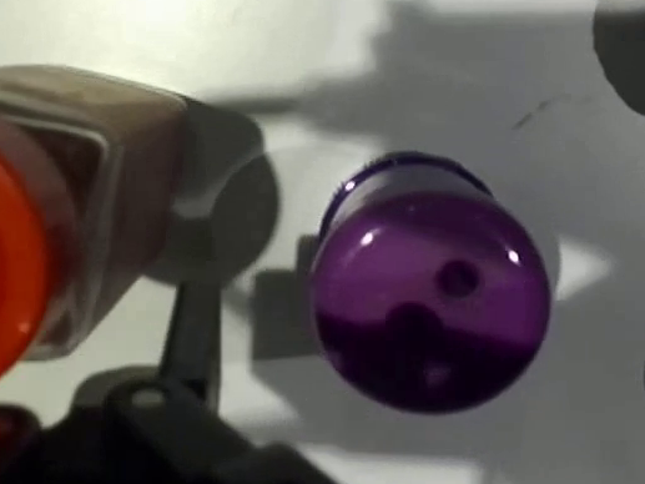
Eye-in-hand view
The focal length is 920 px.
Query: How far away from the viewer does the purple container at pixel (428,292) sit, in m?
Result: 0.171
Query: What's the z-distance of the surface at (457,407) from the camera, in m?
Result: 0.178
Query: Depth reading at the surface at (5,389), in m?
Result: 0.245
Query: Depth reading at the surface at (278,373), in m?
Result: 0.241
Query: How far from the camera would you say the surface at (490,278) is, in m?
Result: 0.169
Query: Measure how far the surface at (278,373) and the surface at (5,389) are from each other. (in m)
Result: 0.074
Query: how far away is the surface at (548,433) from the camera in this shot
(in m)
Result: 0.242
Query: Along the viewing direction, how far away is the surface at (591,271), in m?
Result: 0.232
